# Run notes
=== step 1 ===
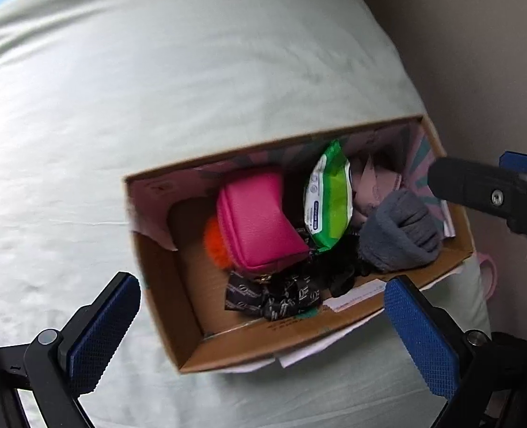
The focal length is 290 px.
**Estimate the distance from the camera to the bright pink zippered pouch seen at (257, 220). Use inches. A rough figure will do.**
9

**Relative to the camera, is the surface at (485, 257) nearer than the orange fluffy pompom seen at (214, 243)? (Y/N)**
N

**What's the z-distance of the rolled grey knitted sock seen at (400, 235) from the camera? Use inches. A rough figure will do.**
10

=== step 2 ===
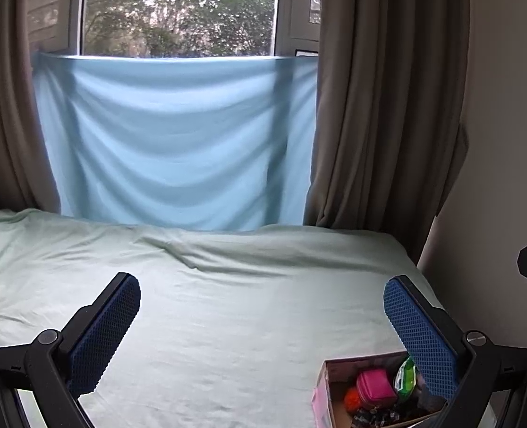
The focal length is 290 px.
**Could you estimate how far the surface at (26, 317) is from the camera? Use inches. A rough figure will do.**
22

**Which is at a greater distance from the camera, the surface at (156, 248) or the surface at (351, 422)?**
surface at (156, 248)

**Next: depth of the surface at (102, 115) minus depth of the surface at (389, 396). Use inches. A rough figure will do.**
22

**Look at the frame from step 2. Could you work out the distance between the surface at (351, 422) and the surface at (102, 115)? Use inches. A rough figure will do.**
50

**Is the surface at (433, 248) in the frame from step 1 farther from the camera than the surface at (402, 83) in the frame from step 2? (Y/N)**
N

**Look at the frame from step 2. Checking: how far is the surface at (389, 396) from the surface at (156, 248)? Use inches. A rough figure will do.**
31

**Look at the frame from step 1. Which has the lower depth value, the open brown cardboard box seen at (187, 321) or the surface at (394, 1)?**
open brown cardboard box seen at (187, 321)

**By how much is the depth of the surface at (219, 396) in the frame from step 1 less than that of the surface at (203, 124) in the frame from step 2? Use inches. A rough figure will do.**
30

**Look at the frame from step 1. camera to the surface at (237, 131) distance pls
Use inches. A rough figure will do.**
13

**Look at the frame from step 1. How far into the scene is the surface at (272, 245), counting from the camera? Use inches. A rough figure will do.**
9

